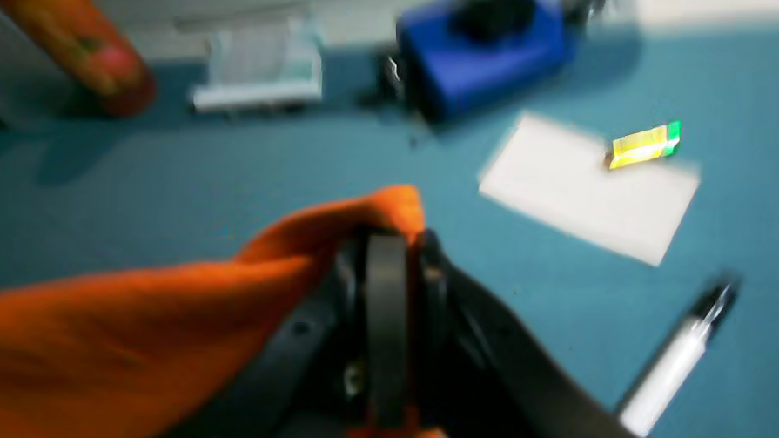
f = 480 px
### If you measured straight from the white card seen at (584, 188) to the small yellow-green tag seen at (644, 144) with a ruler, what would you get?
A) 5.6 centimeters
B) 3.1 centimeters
A) 5.6 centimeters

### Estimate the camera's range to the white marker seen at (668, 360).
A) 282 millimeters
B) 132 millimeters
A) 282 millimeters

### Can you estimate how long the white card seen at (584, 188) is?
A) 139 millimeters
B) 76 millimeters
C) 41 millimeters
A) 139 millimeters

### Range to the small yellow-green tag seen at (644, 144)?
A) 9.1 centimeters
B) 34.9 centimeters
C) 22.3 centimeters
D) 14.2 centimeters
B) 34.9 centimeters

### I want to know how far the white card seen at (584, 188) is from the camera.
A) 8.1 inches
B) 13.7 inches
B) 13.7 inches

